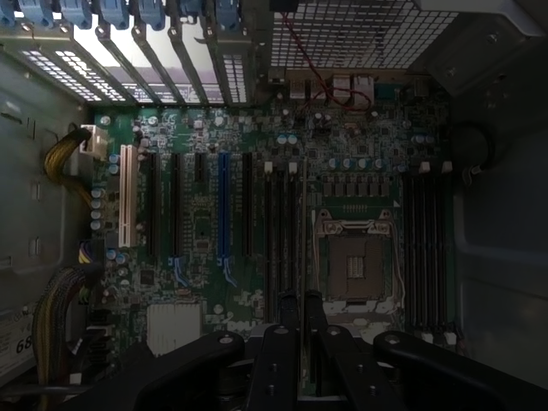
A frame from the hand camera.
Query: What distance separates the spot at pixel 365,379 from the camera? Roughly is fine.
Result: 8 cm
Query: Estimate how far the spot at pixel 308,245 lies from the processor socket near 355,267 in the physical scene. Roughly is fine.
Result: 5 cm
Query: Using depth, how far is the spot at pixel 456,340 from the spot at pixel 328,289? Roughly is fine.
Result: 12 cm
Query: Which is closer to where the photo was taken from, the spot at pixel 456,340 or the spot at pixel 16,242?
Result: The spot at pixel 16,242
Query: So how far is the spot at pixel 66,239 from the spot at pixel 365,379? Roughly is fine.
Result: 26 cm
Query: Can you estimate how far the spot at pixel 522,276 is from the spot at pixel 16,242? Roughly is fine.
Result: 33 cm
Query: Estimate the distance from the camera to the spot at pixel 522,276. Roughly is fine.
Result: 22 cm
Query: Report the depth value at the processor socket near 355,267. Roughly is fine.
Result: 30 cm
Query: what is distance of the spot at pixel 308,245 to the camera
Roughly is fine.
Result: 29 cm
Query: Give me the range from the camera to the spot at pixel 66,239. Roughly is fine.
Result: 26 cm
